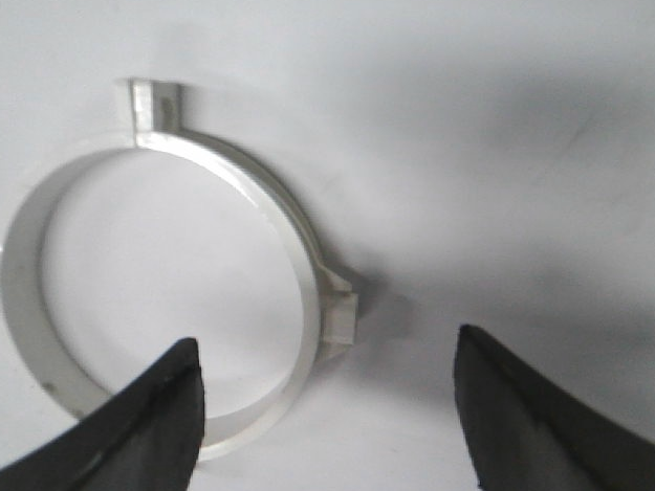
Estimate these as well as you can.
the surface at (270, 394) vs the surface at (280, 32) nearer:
the surface at (280, 32)
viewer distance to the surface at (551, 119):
16.6cm
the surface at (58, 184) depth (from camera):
18.8cm
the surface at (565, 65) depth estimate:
16.2cm
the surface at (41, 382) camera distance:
19.1cm
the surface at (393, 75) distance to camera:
16.8cm
